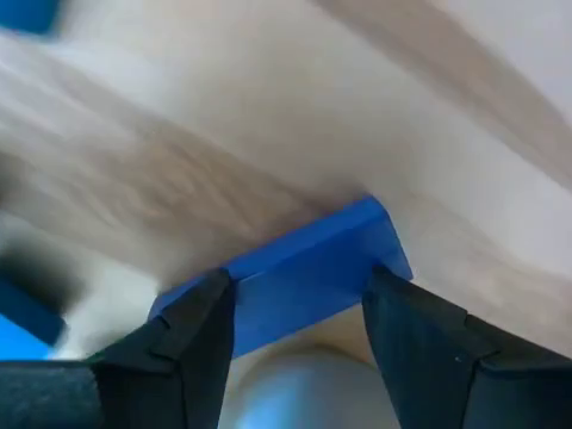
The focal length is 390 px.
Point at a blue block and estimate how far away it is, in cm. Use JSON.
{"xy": [300, 278], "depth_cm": 10.5}
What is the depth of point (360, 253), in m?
0.10
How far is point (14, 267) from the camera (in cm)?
11.2
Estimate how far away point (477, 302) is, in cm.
13.0
